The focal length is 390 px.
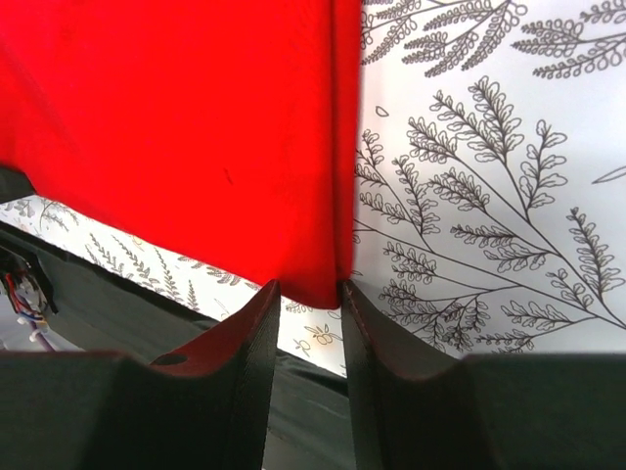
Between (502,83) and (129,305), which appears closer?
(502,83)

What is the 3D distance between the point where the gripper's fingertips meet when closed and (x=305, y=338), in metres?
0.042

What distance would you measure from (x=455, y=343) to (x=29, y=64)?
8.36 inches

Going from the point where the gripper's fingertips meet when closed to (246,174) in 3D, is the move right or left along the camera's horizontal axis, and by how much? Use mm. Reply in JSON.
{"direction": "left", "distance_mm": 23}

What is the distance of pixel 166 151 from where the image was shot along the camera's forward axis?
158 millimetres

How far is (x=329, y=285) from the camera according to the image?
0.471ft

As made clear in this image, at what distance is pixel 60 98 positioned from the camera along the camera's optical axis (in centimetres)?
17.2

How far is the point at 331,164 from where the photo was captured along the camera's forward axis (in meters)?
0.119

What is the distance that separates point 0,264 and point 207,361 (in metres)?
0.426

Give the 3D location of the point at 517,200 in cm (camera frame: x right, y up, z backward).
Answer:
(5.5, 1.0, -10.3)

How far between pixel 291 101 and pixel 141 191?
4.01 inches

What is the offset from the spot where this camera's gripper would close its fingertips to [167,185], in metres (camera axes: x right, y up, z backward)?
(-0.063, 0.043, -0.020)

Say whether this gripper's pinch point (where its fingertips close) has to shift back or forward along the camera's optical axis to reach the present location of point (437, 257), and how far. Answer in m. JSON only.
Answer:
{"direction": "back", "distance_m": 0.026}

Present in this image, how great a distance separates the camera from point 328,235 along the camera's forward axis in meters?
0.131

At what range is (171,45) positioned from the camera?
0.130m

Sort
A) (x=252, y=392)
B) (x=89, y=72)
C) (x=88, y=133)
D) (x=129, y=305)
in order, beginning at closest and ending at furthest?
(x=252, y=392) → (x=89, y=72) → (x=88, y=133) → (x=129, y=305)

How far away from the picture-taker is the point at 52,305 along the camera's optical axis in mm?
378

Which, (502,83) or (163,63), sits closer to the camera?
(502,83)

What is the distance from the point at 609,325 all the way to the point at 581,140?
5.3cm

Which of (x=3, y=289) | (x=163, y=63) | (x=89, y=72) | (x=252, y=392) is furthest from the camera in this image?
(x=3, y=289)

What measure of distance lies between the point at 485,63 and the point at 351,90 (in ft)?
0.117

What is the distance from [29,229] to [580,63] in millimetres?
380

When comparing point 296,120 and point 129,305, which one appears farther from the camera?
point 129,305

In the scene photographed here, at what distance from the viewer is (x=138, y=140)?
0.164 m

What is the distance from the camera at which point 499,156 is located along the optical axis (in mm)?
100

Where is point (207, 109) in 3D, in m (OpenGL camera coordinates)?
(-0.037, 0.046, -0.135)

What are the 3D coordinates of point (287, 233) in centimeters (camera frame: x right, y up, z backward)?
(-1.0, 0.2, -14.3)
